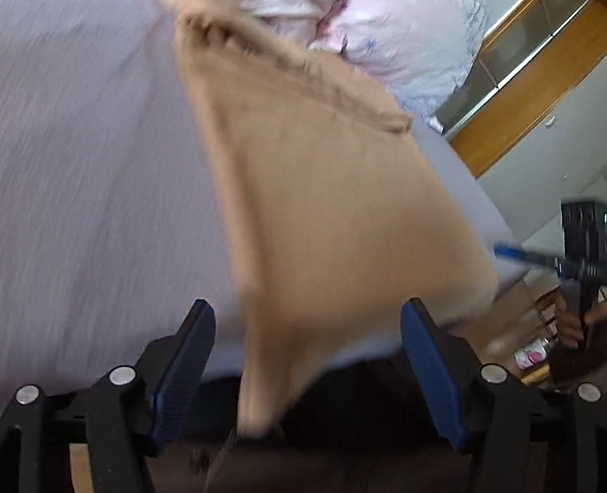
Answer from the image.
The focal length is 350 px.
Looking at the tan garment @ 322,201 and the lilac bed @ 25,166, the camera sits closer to the lilac bed.
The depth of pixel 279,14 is 44.0 cm.
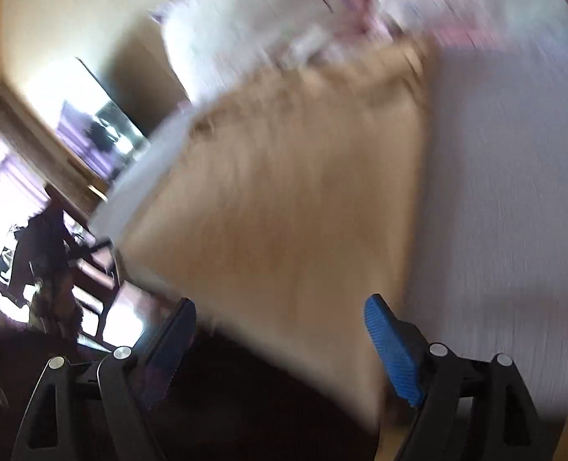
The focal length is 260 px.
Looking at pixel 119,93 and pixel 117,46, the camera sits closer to pixel 117,46.
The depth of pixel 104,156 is 276.9 cm.
